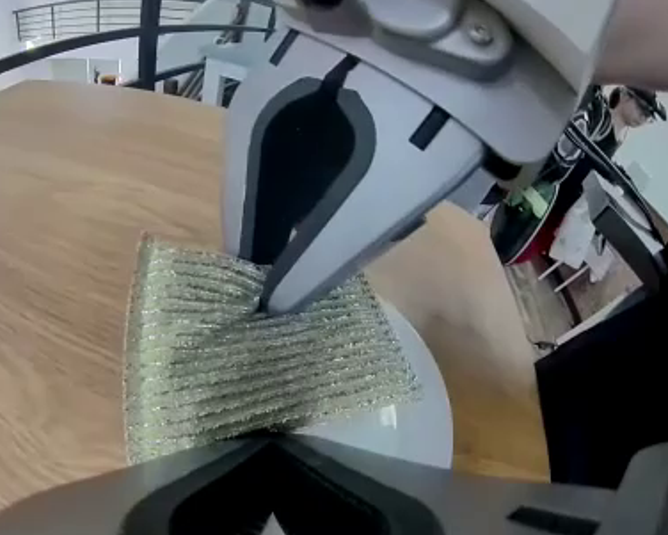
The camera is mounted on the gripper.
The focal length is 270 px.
Point to a glittery cloth, then give the depth in centimeters.
=> [238, 356], 10 cm
Which is closer: the point at [450, 169], the point at [75, 139]?
=> the point at [450, 169]
